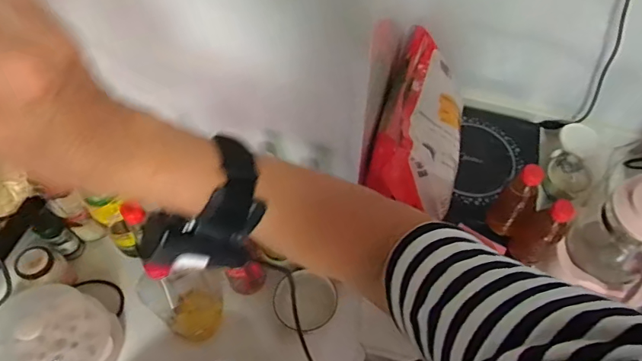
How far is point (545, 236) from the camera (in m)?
0.761
